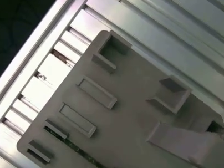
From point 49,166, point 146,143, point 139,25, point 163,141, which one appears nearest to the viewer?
point 163,141

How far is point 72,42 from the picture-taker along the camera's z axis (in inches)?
12.36

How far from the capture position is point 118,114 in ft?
1.003

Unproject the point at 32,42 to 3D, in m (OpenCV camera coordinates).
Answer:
(-0.113, -0.058, 0.304)

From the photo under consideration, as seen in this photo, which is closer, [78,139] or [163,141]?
[163,141]

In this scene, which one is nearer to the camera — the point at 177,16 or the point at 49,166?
the point at 49,166

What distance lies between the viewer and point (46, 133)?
289 mm

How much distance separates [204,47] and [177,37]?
0.043m

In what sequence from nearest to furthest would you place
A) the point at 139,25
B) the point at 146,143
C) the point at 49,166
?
the point at 49,166, the point at 146,143, the point at 139,25

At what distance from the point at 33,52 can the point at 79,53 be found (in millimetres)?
67

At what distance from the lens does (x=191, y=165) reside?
317mm

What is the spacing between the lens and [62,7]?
315 mm

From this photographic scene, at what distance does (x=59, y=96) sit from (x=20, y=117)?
0.064 meters

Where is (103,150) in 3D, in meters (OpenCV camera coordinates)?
(-0.011, 0.091, 0.299)

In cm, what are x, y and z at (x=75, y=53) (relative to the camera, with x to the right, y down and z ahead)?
(-5.3, -4.4, 31.4)

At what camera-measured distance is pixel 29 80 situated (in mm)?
303

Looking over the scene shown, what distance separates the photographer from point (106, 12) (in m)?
0.325

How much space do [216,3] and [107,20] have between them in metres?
0.165

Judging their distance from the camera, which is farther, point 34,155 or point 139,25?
point 139,25

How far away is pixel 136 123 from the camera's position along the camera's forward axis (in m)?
0.308

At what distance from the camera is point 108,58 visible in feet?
1.024

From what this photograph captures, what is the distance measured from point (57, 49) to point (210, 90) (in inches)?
9.04

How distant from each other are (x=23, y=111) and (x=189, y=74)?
0.244m
